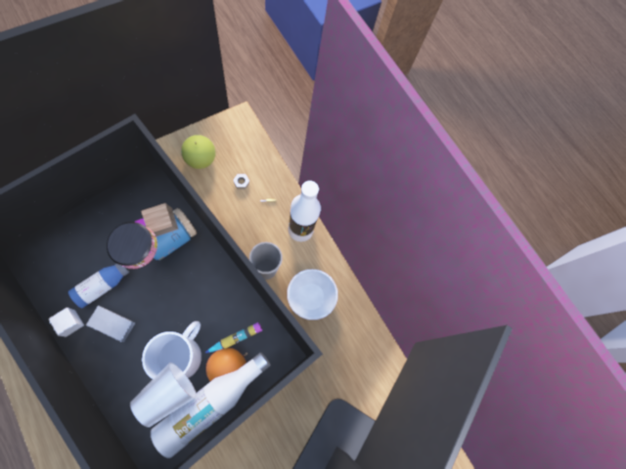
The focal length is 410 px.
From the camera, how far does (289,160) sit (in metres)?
2.060

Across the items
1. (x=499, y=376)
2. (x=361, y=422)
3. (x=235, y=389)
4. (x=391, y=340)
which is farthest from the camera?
(x=499, y=376)

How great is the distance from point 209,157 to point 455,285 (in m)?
0.663

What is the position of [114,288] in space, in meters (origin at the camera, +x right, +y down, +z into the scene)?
(-0.424, 0.116, 0.885)

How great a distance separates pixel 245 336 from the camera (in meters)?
0.815

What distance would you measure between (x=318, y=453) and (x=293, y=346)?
0.698ft

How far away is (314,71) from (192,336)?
170.2cm

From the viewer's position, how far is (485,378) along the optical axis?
494 mm

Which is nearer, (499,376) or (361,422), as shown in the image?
(361,422)

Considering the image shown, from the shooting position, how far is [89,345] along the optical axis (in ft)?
2.773

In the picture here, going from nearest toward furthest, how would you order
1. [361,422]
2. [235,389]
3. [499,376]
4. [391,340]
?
[235,389], [361,422], [391,340], [499,376]

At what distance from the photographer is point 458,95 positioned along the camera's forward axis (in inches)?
90.29

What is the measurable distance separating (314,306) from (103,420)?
46.7 centimetres

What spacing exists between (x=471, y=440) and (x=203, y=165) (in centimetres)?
126.2

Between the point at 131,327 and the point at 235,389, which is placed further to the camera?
the point at 131,327

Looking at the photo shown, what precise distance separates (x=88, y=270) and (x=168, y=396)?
380 mm

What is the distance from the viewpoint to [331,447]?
0.825m

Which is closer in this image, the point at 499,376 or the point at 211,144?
the point at 211,144

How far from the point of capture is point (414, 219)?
104.0 centimetres

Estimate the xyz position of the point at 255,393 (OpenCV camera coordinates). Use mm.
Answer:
(-118, 326, 849)

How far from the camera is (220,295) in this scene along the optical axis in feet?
2.964

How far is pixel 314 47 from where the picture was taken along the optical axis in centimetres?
202.2

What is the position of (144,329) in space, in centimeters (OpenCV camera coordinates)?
(-35.3, 20.0, 86.5)
